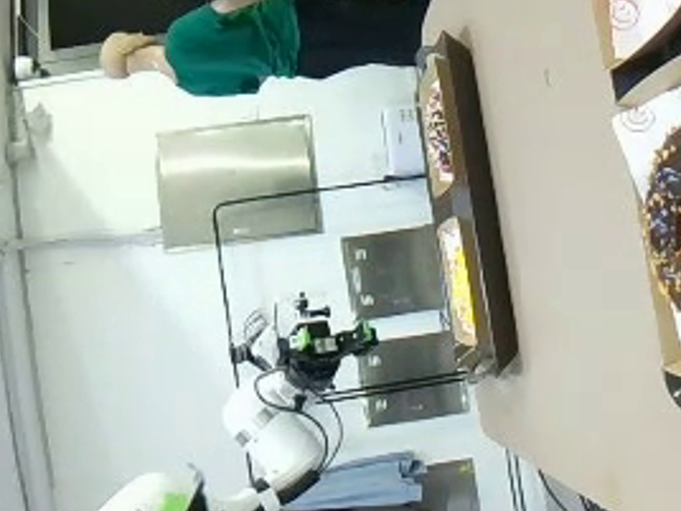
**Question:** between pixel (489,189) and pixel (329,255) which is further from camera
**Answer:** Pixel (329,255)

**Question:** Compute the norm of the vector from pixel (57,425) to pixel (120,405).
**Answer:** ~1.1 ft

**Question:** How much distance separates the camera from pixel (57,425)?
**Answer:** ~13.9 ft

**Question:** closest to cam between pixel (120,405) and pixel (384,13)?
**Answer:** Pixel (384,13)

**Question:** Depth of pixel (141,212) from the viewer?
**Answer:** ~14.4 ft

